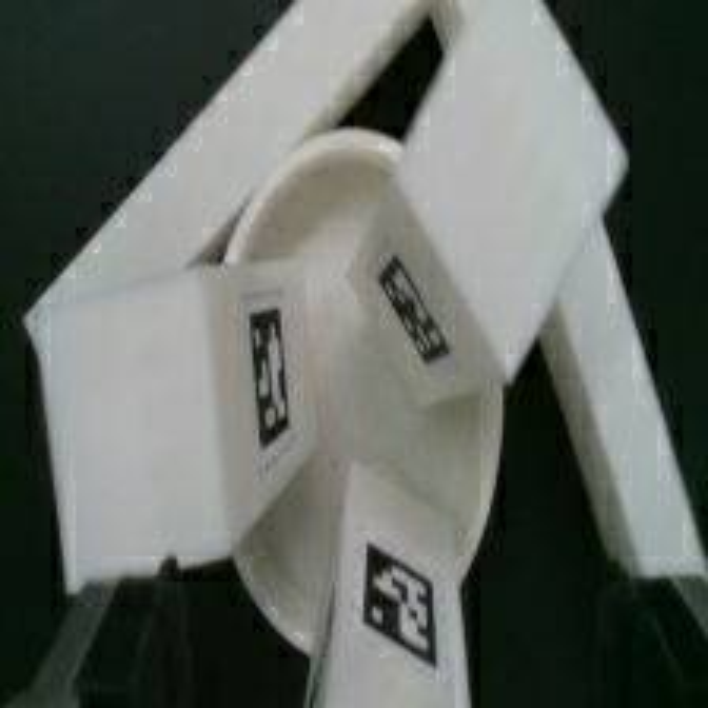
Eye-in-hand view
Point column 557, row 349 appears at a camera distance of 18.2 centimetres.
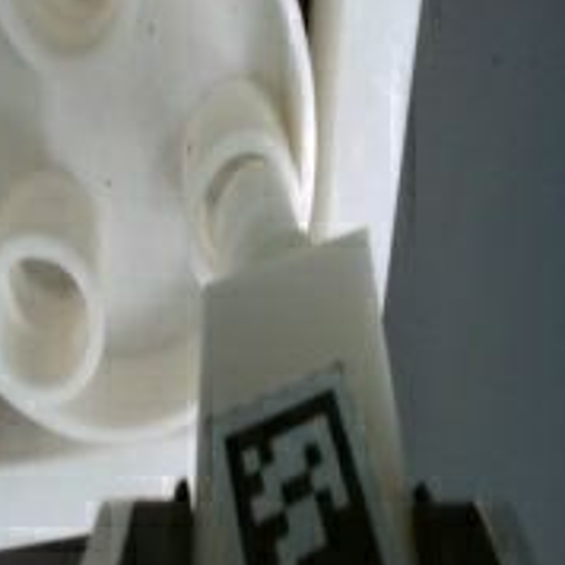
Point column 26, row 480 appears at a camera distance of 15.0 centimetres.
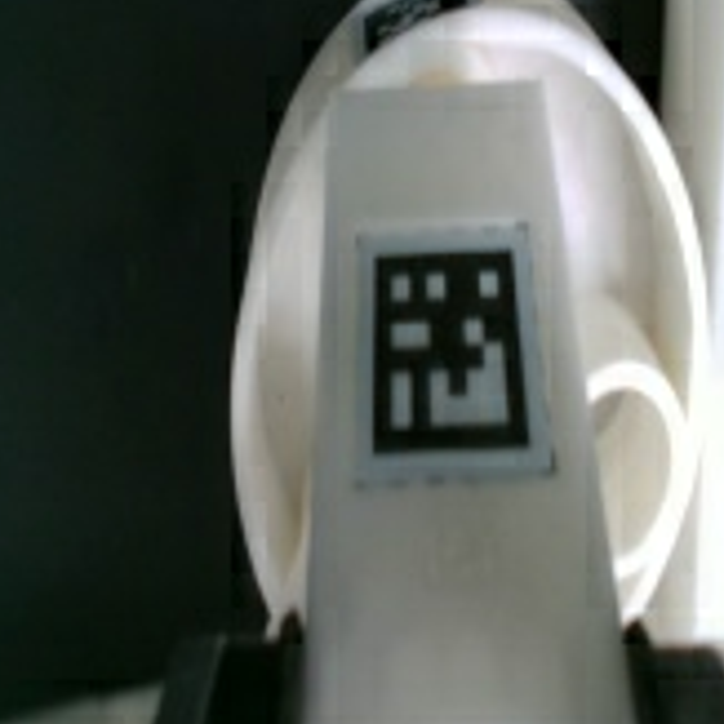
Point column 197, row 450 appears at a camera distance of 18.1 centimetres.
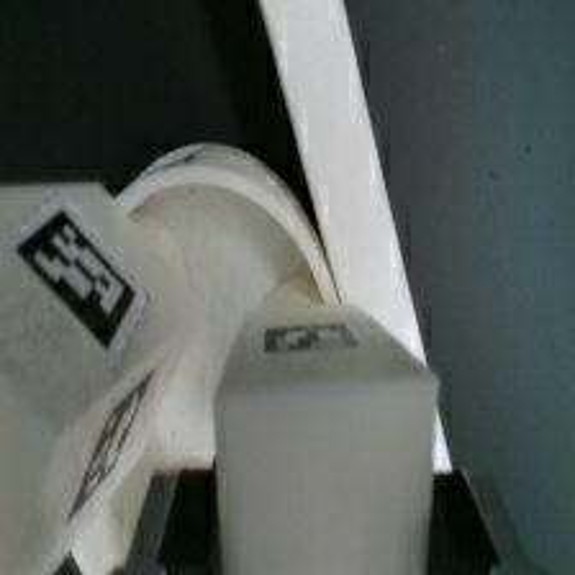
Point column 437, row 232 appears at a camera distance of 16.1 centimetres.
